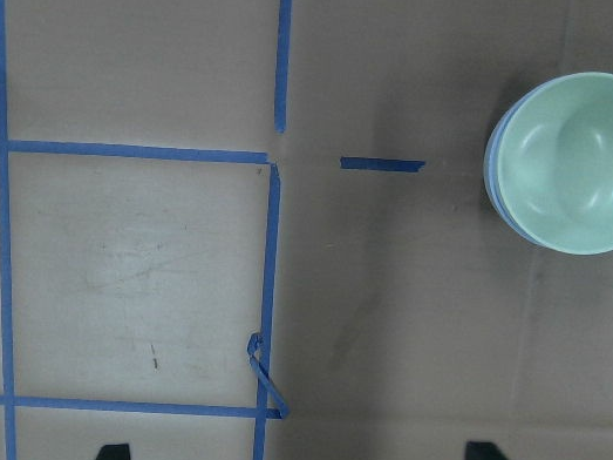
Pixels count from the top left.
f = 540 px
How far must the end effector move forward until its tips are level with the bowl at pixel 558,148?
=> I'd say 0.312 meters.
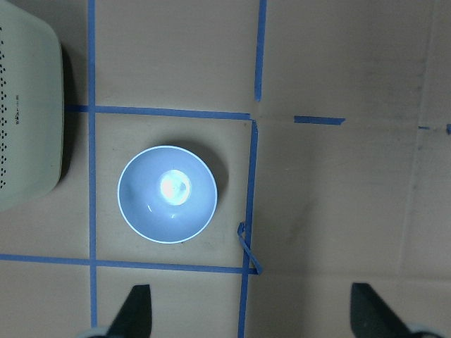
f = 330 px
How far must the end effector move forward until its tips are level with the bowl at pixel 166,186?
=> I'd say 0.329 meters.
